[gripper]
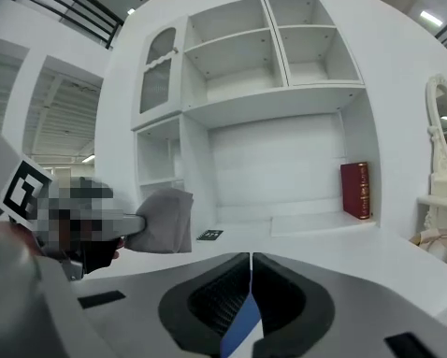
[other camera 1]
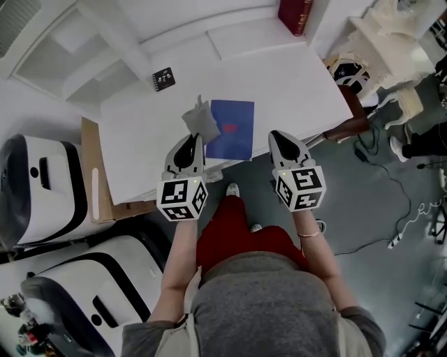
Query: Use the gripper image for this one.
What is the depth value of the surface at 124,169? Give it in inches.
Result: 43.2 in
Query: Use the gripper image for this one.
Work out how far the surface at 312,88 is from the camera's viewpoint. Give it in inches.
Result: 14.5 in
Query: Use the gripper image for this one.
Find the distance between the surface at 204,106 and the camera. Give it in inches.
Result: 20.1 in
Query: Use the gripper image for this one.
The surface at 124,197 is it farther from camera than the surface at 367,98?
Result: yes
